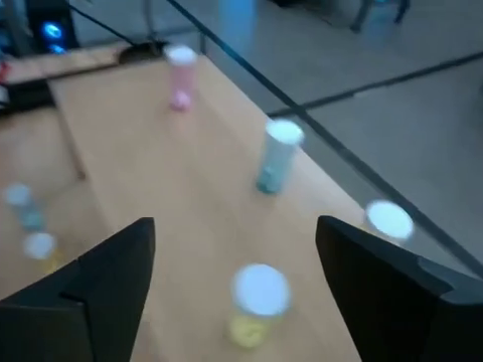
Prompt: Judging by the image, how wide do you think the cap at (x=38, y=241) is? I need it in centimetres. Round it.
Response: about 3 centimetres

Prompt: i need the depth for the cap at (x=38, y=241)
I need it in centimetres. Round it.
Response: about 33 centimetres

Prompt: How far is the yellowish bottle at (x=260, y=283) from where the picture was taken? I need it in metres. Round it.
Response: about 0.16 metres

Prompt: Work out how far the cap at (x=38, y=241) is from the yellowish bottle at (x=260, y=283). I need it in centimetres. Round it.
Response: about 26 centimetres

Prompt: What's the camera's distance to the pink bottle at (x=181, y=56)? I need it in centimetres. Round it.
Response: about 31 centimetres

